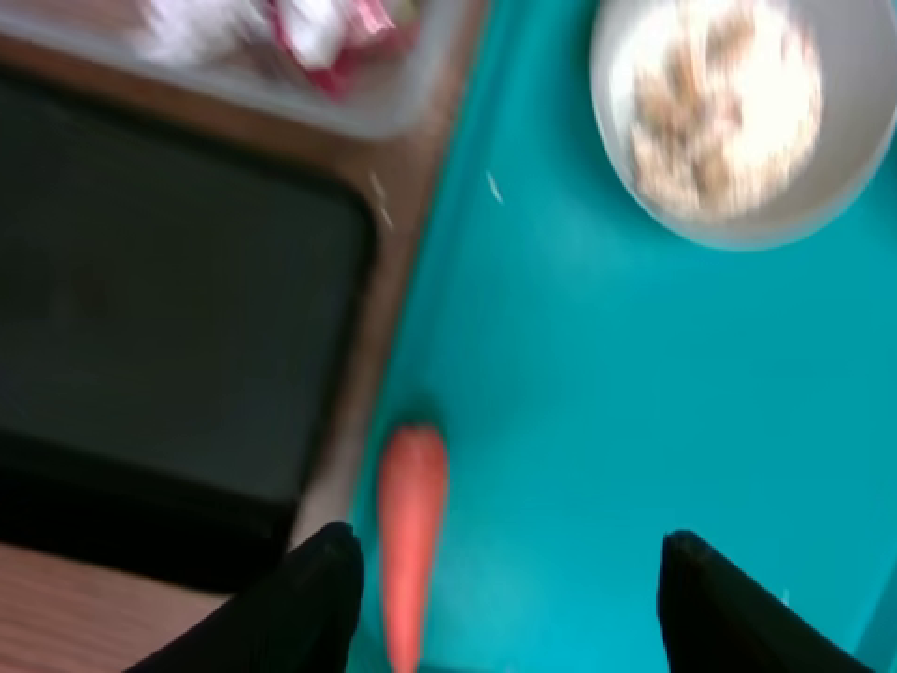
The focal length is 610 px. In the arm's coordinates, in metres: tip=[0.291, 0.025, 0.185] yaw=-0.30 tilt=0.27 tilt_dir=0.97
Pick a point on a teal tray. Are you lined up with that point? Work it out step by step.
Teal tray: pixel (765, 399)
Where the gripper would land: (475, 331)
Gap right in the image ~ 0.143 m
Gap up in the image ~ -0.035 m
Image right, in the arm's axes = (cos(yaw), sin(yaw)) = (cos(-0.30), sin(-0.30)) = (0.955, -0.296)
Image up, in the arm's axes = (-sin(yaw), cos(yaw)) = (0.296, 0.955)
Move = gap right * image right + gap up * image up = 0.143 * (0.955, -0.296) + (-0.035) * (0.296, 0.955) = (0.126, -0.076) m
Goal = tip + move = (0.291, 0.025) + (0.126, -0.076) = (0.417, -0.051) m
Length of the move = sqrt(0.126**2 + (-0.076)**2) = 0.147 m
Lined up (within 0.02 m)? 0.147 >= 0.02, so no
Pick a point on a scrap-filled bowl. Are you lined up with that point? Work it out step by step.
Scrap-filled bowl: pixel (744, 165)
Where the gripper would land: (475, 331)
Gap right in the image ~ 0.116 m
Gap up in the image ~ 0.076 m
Image right, in the arm's axes = (cos(yaw), sin(yaw)) = (cos(-0.30), sin(-0.30)) = (0.955, -0.296)
Image up, in the arm's axes = (-sin(yaw), cos(yaw)) = (0.296, 0.955)
Move = gap right * image right + gap up * image up = 0.116 * (0.955, -0.296) + 0.076 * (0.296, 0.955) = (0.133, 0.038) m
Goal = tip + move = (0.291, 0.025) + (0.133, 0.038) = (0.424, 0.063) m
Length of the move = sqrt(0.133**2 + 0.038**2) = 0.138 m
Lined up (within 0.02 m)? 0.138 >= 0.02, so no
